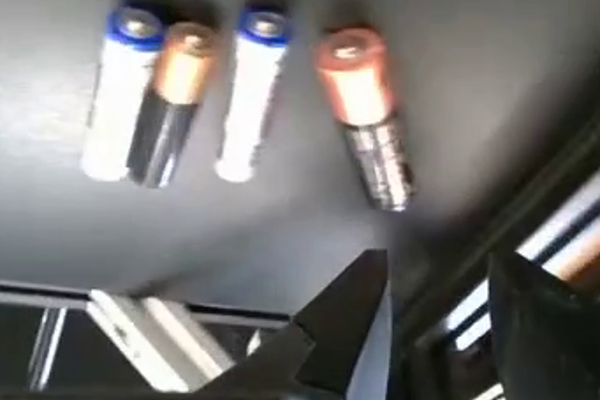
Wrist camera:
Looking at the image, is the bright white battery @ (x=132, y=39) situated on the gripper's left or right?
left

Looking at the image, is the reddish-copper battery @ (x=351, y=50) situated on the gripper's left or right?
left

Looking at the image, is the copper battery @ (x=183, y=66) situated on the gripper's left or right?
left

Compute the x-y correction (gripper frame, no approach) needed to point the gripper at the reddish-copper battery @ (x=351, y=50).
left by 0.016 meters, up by 0.039 meters

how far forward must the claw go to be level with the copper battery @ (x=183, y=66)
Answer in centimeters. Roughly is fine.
1 centimeter

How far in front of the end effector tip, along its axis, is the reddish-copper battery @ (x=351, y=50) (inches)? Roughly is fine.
1 inch

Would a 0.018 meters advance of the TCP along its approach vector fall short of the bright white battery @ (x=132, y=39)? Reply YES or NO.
NO

